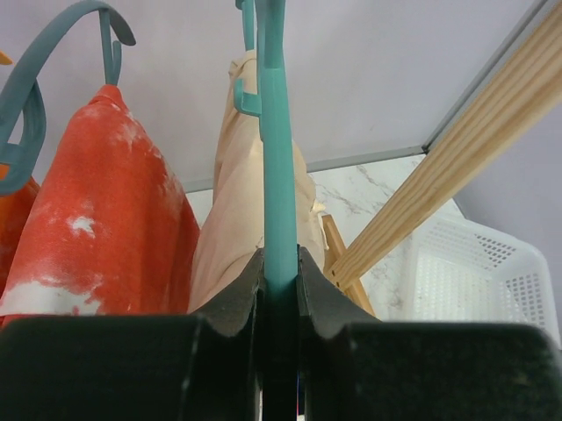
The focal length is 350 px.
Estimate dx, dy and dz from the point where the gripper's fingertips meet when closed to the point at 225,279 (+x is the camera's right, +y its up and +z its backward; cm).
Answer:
(-3.1, -1.8, -3.6)

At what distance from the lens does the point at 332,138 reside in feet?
2.49

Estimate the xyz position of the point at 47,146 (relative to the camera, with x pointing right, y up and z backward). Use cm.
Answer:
(-37.4, 10.2, -53.5)

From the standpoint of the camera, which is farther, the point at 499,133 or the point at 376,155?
the point at 376,155

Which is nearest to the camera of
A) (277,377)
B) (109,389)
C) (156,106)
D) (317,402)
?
(109,389)

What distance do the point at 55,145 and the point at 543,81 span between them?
24.33 inches

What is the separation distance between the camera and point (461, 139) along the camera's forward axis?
31.0 centimetres

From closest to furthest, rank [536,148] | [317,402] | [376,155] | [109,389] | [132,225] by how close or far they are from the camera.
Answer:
[109,389], [317,402], [132,225], [536,148], [376,155]

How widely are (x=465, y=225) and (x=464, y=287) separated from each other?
0.14 m

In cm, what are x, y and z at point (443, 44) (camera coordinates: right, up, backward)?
(28.7, 30.5, -61.9)

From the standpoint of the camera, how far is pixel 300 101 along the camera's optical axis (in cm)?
63.2

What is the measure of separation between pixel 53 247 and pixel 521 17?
80.1 centimetres

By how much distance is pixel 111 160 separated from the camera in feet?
0.78

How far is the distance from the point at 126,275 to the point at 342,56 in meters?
0.50

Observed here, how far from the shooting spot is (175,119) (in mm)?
576

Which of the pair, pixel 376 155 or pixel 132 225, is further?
pixel 376 155

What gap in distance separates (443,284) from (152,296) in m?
0.61

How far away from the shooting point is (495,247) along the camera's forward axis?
0.67m

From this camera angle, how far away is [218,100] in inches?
22.46

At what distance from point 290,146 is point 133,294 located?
0.18 metres

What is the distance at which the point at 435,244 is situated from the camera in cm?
70.2

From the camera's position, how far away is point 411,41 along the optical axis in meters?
0.59

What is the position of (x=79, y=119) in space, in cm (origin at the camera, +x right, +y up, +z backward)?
(-14.8, 6.6, -24.5)

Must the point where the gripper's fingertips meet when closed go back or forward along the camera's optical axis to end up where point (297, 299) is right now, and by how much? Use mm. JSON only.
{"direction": "back", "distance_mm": 42}

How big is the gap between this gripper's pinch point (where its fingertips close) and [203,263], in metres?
0.07

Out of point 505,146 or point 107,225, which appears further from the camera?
point 505,146

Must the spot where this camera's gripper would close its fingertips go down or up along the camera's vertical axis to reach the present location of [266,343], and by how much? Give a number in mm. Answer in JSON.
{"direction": "down", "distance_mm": 19}
